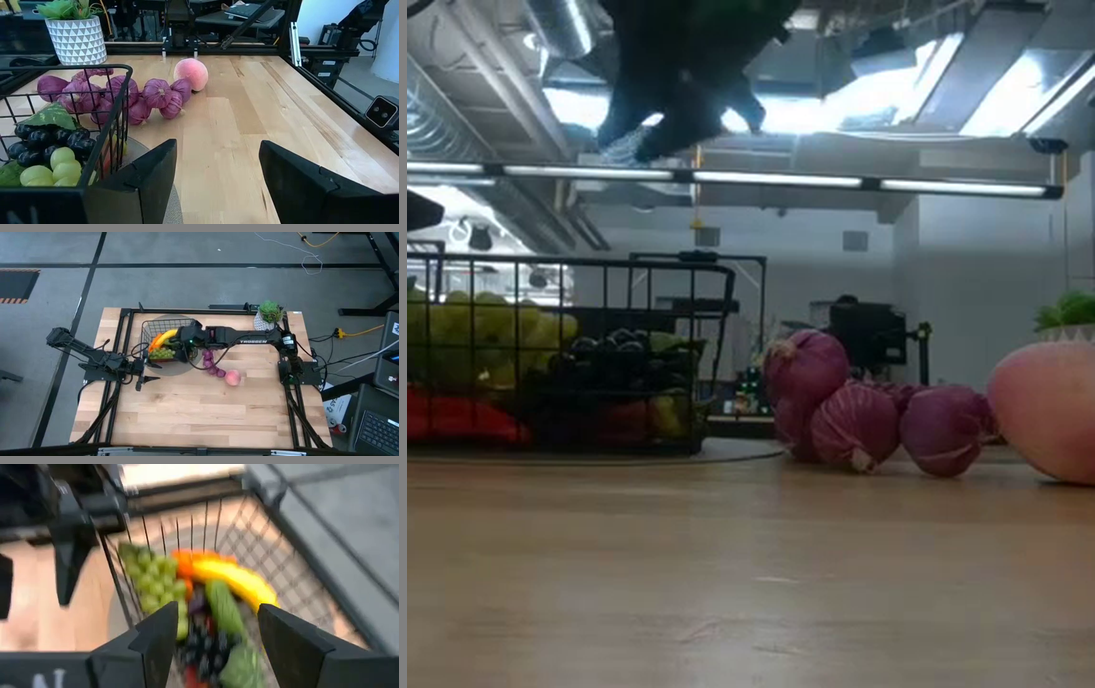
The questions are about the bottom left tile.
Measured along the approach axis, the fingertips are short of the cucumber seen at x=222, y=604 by 0.146 m.
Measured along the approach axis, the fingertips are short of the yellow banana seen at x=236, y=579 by 0.183 m.
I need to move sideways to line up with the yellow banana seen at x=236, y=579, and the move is 0.044 m right.
